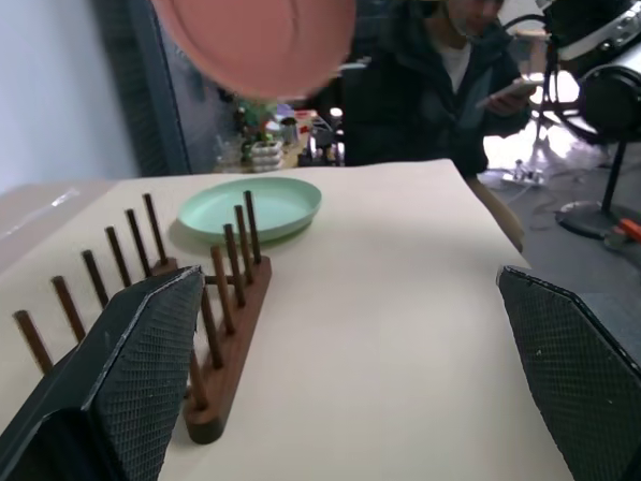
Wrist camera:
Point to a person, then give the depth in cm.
(x=439, y=82), 110.0 centimetres
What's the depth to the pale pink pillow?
No pale pink pillow in view, so I can't say.
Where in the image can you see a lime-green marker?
I can't answer that: there isn't a lime-green marker in the photo.
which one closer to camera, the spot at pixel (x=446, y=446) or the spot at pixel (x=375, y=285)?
the spot at pixel (x=446, y=446)
